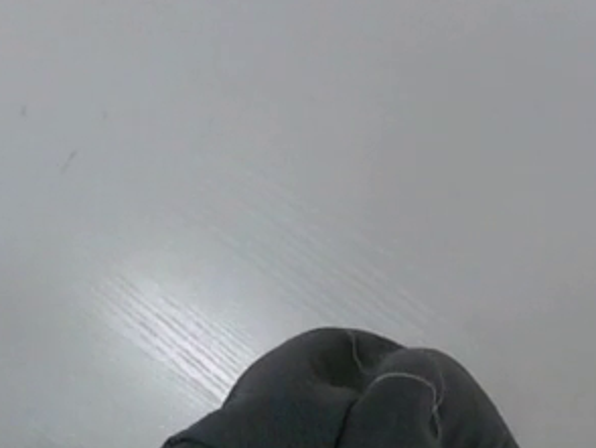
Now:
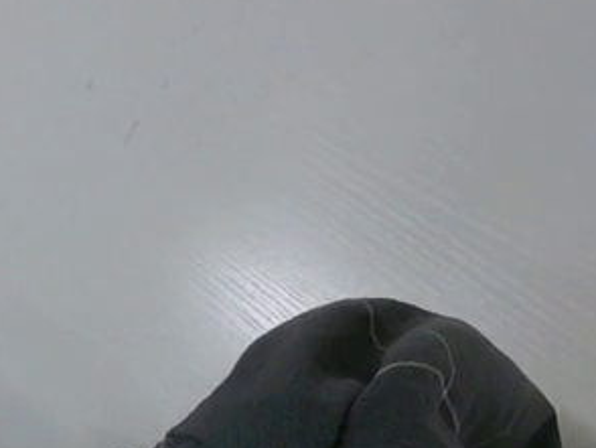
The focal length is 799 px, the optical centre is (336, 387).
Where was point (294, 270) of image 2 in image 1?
[238, 310]
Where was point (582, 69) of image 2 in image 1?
[523, 129]
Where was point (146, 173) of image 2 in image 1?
[82, 204]
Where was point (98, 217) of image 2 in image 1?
[28, 247]
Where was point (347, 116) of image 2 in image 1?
[293, 159]
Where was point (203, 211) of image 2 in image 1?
[143, 246]
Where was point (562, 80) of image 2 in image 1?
[504, 137]
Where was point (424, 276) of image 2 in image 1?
[370, 321]
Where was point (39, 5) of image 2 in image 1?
out of view
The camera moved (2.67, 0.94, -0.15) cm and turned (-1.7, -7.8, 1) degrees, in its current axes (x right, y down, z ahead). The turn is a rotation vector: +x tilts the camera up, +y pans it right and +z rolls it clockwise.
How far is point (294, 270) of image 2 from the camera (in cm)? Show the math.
Same point in image 1: (238, 310)
Lens distortion: small
Corrected for the turn = (238, 310) rotated by (1.7, 7.8, -1) degrees = (346, 287)
Parallax in x = 346 − 294 = 52 px
Pixels from centre = 346 − 336 = 10 px
Depth = (focal length × move right − pixels from centre × move ahead) / parallax = (799 × 2.67 − 10 × (-0.15)) / 52 = (2133.33 − (-1.5)) / 52 = 2134.83 / 52 = 41.1 cm
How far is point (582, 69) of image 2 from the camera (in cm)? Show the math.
Same point in image 1: (523, 129)
Lens distortion: small
Corrected for the turn = (523, 129) rotated by (1.7, 7.8, -1) degrees = (640, 86)
Parallax in x = 640 − 582 = 58 px
Pixels from centre = 640 − 336 = 304 px
Depth = (focal length × move right − pixels from centre × move ahead) / parallax = (799 × 2.67 − 304 × (-0.15)) / 58 = (2133.33 − (-45.6)) / 58 = 2178.93 / 58 = 37.6 cm
